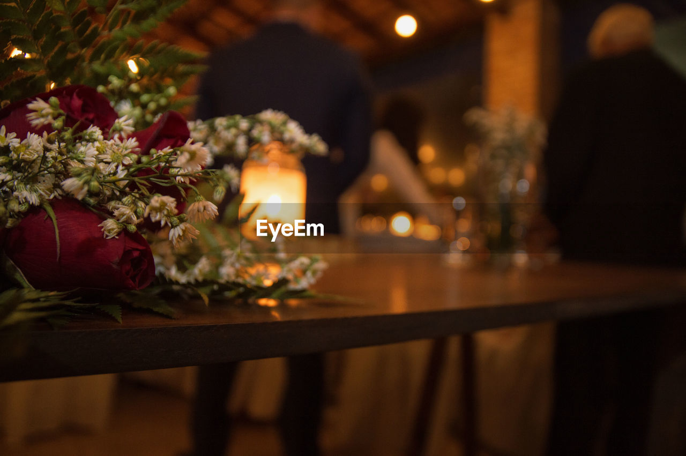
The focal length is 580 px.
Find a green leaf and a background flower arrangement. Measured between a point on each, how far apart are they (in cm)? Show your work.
Green leaf: pixel (54, 224), depth ≈ 32.5 cm
Background flower arrangement: pixel (506, 172), depth ≈ 117.1 cm
Difference across the image ≈ 50.1 cm
Depth difference = 117.1 - 32.5 = 84.6 cm
Distance = √(difference across the image² + depth difference²) = √(50.1² + 84.6²) = 98.3 cm
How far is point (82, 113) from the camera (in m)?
0.36
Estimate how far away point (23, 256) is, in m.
0.33
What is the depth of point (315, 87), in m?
1.05
